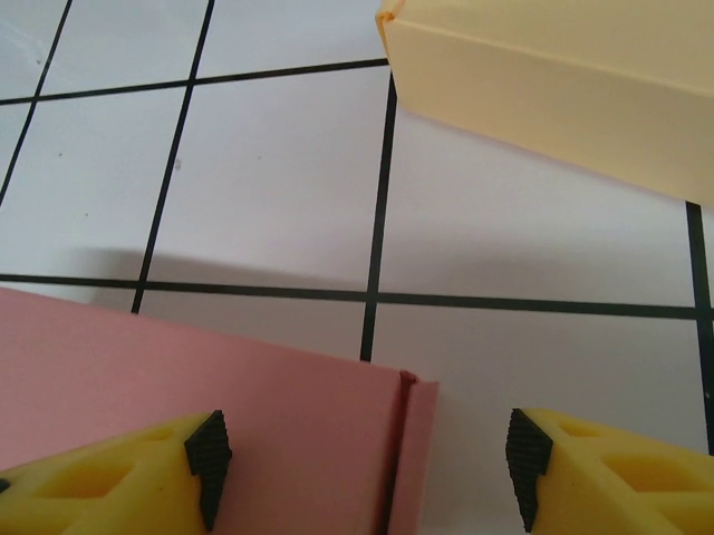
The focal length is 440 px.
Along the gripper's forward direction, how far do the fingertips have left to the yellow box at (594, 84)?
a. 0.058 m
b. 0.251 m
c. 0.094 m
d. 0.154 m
a. 0.058 m
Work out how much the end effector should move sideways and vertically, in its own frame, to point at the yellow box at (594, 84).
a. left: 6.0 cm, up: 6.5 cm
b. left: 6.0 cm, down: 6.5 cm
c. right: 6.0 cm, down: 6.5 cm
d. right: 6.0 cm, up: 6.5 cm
d. right: 6.0 cm, up: 6.5 cm
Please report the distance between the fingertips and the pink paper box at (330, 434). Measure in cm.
0.8 cm.
